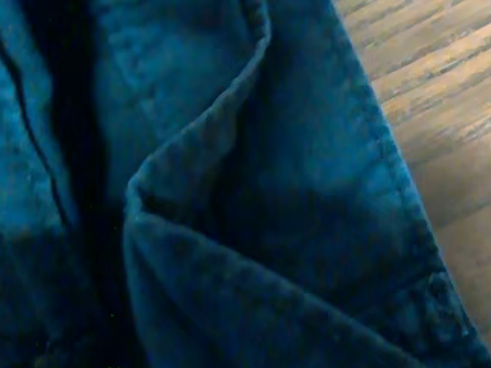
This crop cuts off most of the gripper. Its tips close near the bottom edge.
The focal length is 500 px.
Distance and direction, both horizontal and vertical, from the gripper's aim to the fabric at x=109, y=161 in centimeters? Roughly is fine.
left by 4 centimetres, up by 3 centimetres
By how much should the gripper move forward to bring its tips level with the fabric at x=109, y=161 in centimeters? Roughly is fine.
around 3 centimetres
